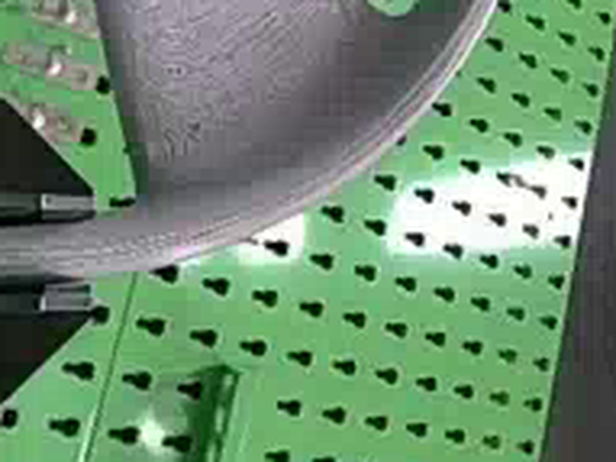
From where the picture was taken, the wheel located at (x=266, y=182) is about 16.9 cm away.
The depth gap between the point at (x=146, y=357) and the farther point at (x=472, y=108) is 14.0 cm.
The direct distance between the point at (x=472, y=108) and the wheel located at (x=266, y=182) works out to 65.7 cm.
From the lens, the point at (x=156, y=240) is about 15.3 cm away.
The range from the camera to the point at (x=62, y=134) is 63.1 cm.
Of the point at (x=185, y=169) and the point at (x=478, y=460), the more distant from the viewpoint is the point at (x=478, y=460).
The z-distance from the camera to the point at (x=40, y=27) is 63.0 cm.
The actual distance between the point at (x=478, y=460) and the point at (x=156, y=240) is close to 69.2 cm.
